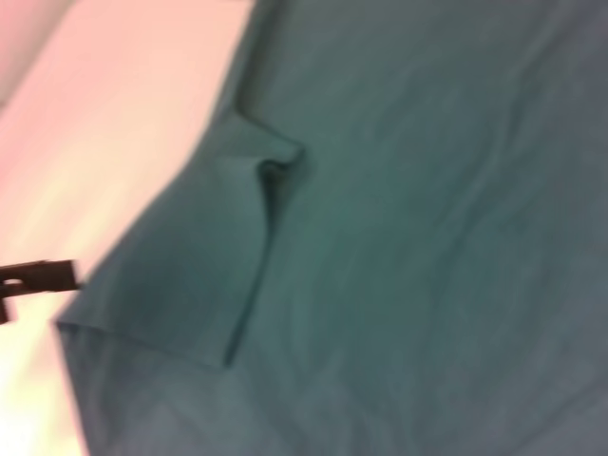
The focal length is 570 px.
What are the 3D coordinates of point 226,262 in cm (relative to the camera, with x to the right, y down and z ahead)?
(-5.9, 2.3, 40.7)

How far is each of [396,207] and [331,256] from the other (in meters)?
0.05

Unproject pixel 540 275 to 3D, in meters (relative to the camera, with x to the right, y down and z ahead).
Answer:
(0.117, 0.023, 0.295)

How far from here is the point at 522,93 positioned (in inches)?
13.47

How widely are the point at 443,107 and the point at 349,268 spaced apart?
4.67 inches

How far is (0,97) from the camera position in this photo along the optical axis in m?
0.70

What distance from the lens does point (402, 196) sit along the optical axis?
1.166 ft

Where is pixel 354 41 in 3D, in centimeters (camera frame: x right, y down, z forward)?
(3.3, -14.1, 43.1)

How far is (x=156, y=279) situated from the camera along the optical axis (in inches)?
16.70

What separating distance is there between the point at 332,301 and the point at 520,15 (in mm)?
214

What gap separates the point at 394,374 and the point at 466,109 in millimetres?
167

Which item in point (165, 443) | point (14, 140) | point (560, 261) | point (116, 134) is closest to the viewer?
point (560, 261)

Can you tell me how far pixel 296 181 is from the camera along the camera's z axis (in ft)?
1.33

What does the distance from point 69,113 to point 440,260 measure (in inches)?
17.66

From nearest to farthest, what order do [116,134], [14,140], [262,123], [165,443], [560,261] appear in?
[560,261] → [165,443] → [262,123] → [116,134] → [14,140]

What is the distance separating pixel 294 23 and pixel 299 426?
31.7cm

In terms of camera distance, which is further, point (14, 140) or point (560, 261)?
point (14, 140)

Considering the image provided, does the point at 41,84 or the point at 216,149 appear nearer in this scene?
the point at 216,149

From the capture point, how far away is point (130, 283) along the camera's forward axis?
42.6 cm

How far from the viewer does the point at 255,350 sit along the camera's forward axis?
0.37 m

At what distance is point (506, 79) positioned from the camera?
35.1 cm

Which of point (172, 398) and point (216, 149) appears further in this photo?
point (216, 149)

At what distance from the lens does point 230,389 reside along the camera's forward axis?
1.192ft
